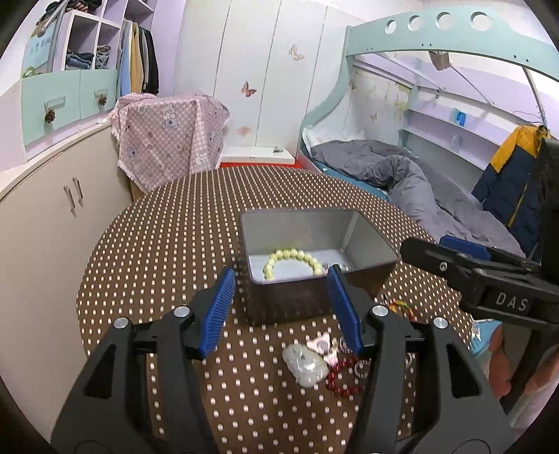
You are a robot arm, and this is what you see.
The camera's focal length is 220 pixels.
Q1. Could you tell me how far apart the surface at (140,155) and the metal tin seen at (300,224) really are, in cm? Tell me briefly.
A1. Roughly 105.5 cm.

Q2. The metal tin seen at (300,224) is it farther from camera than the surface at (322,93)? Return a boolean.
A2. false

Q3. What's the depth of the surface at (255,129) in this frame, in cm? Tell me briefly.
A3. 169.2 cm.

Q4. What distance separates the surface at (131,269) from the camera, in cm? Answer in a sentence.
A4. The depth is 20.1 cm.

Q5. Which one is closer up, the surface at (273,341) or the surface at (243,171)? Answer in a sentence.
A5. Pretty sure it's the surface at (273,341).

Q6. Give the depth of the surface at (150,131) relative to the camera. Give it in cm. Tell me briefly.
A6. 87.3 cm.

